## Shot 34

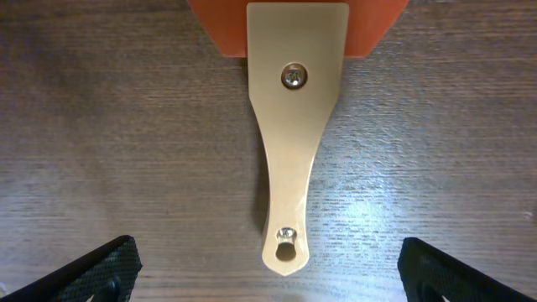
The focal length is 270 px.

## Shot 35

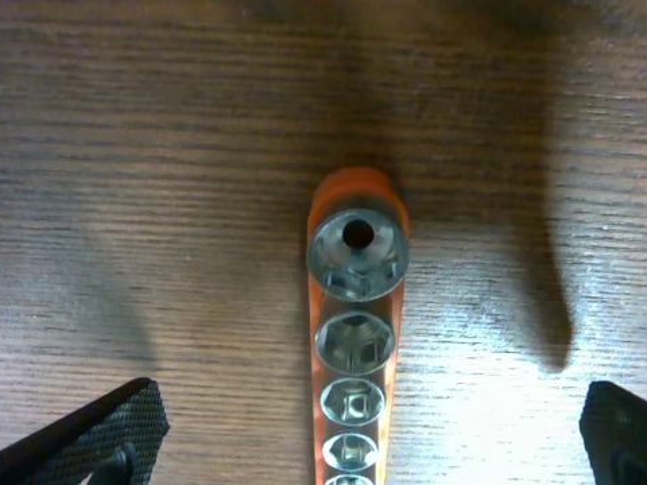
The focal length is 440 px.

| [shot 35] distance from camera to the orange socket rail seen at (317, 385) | 0.086 m |
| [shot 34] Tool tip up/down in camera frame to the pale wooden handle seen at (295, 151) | up |
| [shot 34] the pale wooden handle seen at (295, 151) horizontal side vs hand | right |
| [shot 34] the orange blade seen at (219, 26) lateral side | left |
